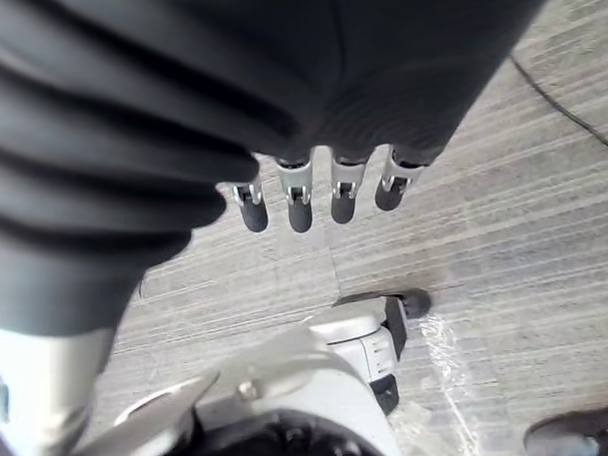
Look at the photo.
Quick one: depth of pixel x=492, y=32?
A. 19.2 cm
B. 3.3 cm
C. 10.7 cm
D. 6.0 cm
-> D.
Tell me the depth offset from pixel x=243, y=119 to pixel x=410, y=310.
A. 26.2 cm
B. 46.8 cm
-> B.
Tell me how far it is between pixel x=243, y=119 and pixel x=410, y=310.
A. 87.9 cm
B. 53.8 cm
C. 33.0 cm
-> B.
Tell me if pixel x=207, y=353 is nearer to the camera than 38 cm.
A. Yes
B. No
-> B.
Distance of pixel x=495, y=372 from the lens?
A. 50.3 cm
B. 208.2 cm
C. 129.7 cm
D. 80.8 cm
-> A.
